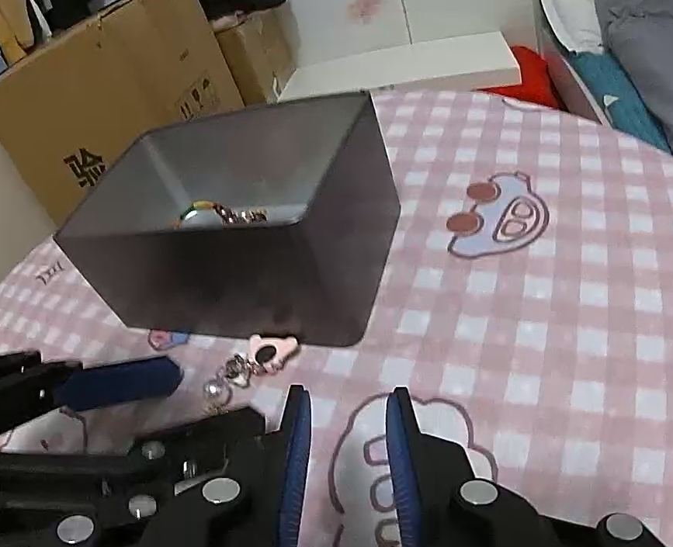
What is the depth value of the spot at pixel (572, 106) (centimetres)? 98.9 cm
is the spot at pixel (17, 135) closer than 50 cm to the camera No
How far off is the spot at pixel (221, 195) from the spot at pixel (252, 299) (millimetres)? 117 mm
